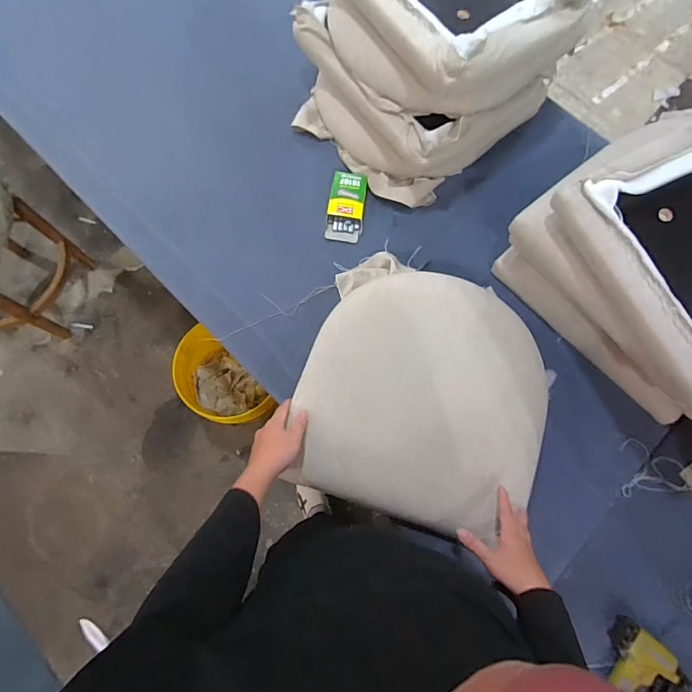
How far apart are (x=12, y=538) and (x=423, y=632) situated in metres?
1.636

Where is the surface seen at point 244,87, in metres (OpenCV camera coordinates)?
(-0.251, -0.640, 1.045)

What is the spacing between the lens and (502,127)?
3.157 feet

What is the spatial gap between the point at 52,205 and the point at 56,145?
1.058 metres

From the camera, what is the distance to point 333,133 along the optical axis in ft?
3.243

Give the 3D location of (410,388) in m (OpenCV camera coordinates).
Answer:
(0.113, 0.074, 0.739)

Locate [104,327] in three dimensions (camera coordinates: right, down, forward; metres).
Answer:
(-0.942, -0.072, 1.649)

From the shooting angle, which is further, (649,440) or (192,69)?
(192,69)

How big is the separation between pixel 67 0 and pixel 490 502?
1.596m

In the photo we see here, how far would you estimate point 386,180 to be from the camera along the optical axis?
948mm

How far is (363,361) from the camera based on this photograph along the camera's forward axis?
0.748 metres

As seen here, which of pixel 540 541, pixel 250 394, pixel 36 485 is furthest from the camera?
pixel 36 485

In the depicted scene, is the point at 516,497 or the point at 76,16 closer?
the point at 516,497

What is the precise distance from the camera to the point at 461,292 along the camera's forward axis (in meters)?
0.792

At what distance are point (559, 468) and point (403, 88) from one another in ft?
2.591

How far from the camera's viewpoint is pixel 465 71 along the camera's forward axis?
2.250 feet

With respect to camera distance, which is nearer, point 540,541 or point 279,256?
point 540,541

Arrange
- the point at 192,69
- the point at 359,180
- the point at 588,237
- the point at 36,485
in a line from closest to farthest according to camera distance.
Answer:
1. the point at 588,237
2. the point at 359,180
3. the point at 192,69
4. the point at 36,485

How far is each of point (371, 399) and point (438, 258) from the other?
1.226 ft

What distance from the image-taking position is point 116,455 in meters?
1.524

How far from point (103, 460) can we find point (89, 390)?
10.18 inches

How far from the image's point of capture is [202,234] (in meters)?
0.940

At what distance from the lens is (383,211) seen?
0.951 meters
